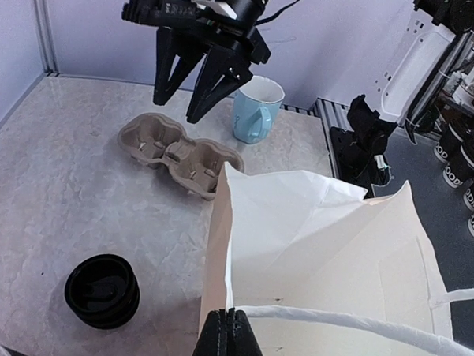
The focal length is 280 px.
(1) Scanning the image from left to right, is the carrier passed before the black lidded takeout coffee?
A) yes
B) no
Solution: B)
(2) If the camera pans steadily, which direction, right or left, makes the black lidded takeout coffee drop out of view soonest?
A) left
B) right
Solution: B)
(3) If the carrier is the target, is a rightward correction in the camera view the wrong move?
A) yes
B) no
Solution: A)
